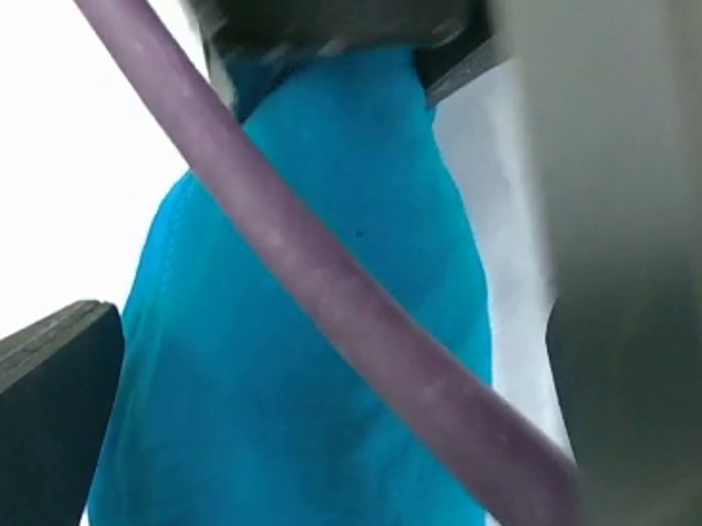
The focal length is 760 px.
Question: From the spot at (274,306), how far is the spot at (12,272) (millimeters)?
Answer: Roughly 115 mm.

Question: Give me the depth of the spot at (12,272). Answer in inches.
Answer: Looks like 8.4 in.

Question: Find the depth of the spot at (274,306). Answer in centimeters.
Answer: Roughly 13.3 cm.

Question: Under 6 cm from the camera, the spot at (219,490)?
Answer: no

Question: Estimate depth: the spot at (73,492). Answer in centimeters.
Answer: Roughly 12.8 cm from the viewpoint.

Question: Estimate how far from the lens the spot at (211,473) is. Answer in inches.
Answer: Estimated at 5.3 in.

